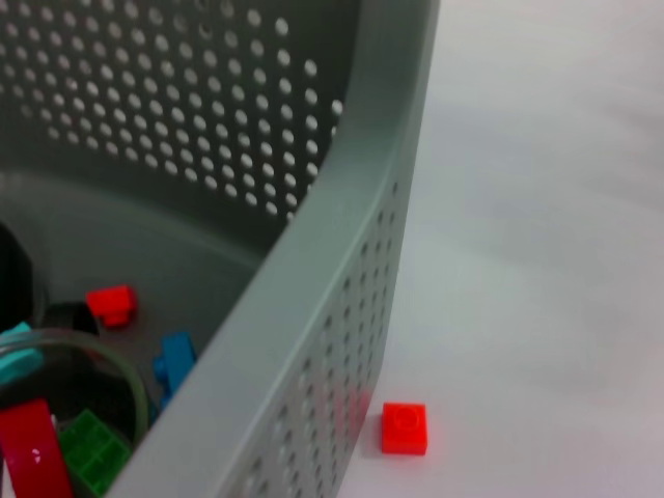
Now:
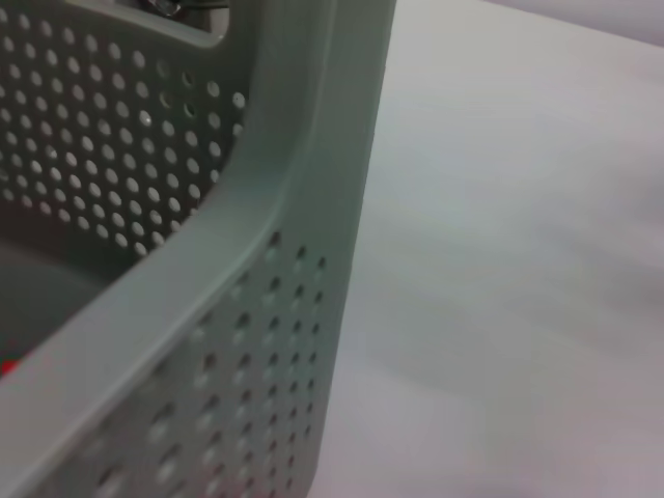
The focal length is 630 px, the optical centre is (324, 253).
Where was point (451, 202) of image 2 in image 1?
[479, 91]
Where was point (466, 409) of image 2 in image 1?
[510, 293]
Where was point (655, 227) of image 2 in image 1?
out of view
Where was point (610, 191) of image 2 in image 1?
[637, 61]
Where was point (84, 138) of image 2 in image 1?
[125, 72]
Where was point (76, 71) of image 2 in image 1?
[111, 6]
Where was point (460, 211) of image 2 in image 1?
[488, 98]
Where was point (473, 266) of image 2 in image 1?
[506, 154]
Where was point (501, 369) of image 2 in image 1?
[541, 253]
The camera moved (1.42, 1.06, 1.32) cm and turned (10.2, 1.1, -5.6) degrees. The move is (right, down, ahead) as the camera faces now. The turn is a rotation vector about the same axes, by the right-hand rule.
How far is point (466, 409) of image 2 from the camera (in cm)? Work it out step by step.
Match in image 1: (510, 293)
Lens distortion: small
Without the rotation = (510, 293) rotated by (-10.2, -1.1, 5.6) degrees = (492, 426)
Disparity in x = 492 − 466 = 26 px
Pixels from centre = 492 − 324 = 168 px
Depth = (focal length × move right − pixels from centre × move ahead) / disparity = (630 × 1.42 − 168 × 1.32) / 26 = (894.6 − 221.76) / 26 = 672.84 / 26 = 25.9 cm
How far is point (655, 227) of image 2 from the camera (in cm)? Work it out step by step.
Match in image 1: out of view, so can't triangulate
Estimated depth ≈ 35.5 cm
